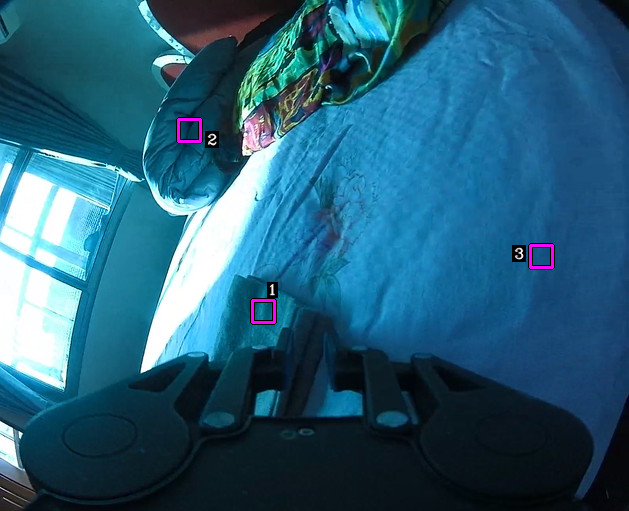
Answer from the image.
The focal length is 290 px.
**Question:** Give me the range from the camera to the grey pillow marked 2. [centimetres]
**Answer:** roughly 65.1 centimetres

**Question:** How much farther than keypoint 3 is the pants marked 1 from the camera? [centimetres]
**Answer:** roughly 14.0 centimetres

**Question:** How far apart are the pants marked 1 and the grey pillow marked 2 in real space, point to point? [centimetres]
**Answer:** roughly 63.8 centimetres

